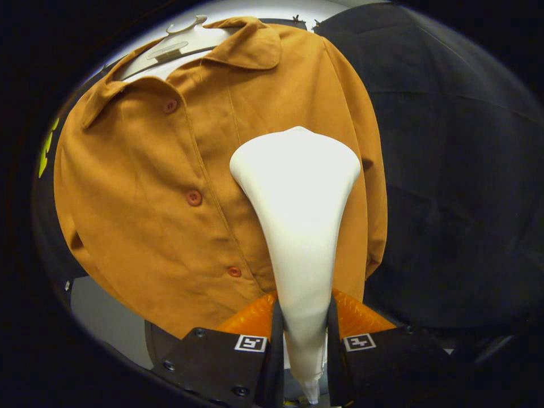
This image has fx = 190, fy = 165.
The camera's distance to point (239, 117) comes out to five inches.
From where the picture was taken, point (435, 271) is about seventeen inches away.
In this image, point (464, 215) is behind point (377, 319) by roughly ten inches.
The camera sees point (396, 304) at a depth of twenty-four inches.
